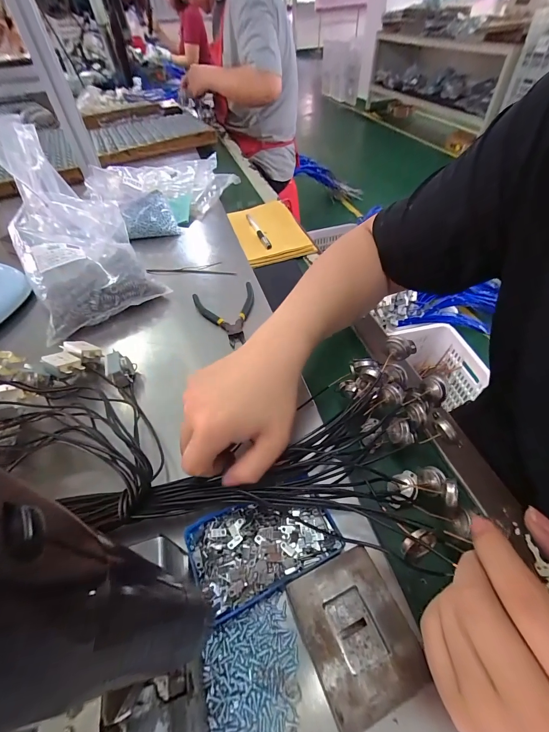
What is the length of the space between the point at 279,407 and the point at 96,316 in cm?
33.9

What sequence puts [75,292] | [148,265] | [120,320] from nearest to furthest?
[75,292] → [120,320] → [148,265]

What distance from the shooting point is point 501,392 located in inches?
11.59

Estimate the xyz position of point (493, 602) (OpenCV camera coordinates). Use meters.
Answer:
(0.103, 0.112, 0.150)

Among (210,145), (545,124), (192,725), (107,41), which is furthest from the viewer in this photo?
(107,41)

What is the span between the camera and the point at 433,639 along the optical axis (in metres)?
0.171

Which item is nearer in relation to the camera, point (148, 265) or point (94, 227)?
point (94, 227)

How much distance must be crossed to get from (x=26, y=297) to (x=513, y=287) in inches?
24.75

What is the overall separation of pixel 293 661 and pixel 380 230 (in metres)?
0.384

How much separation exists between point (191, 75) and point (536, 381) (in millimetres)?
1452

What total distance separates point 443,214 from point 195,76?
127.4 cm

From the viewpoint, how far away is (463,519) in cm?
24.1

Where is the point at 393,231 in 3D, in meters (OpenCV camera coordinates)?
(0.126, -0.142, 0.338)

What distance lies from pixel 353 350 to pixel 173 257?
42.5 cm

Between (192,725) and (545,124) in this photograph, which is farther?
(545,124)

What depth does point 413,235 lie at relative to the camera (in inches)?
12.87

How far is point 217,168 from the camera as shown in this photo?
787 mm

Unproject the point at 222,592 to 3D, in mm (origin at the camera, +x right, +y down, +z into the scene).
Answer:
(-39, 166, 233)

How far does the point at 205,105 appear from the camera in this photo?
1253mm

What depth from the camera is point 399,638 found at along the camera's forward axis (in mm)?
199

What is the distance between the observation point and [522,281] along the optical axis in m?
0.267

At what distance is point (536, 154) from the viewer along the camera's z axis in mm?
220

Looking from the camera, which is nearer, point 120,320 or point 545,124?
point 545,124
